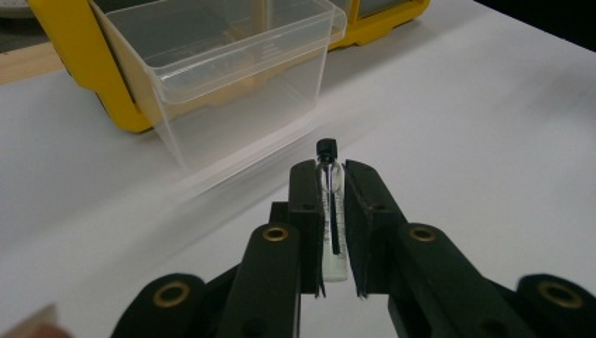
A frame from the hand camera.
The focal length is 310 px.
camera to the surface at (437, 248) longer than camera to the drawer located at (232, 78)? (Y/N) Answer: N
